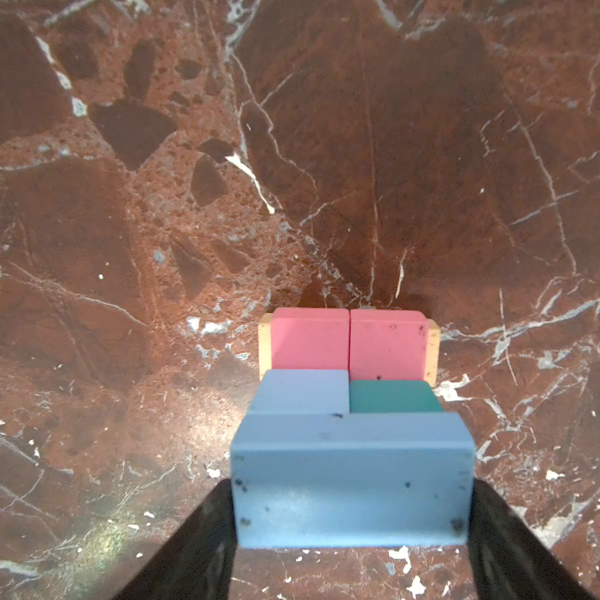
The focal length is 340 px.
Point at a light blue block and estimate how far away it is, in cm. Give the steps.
Position in the image: (358, 480)
Edges: (233, 481), (473, 479)
Apparent size = √((473 − 233)² + (481 − 479)²) = 240 px
Physical size ≈ 5.9 cm
Depth = focal length × physical size / apparent size = 340 × 5.9 / 240 = 8.4 cm
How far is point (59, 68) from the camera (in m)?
0.128
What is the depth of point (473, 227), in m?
0.144
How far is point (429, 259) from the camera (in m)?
0.147
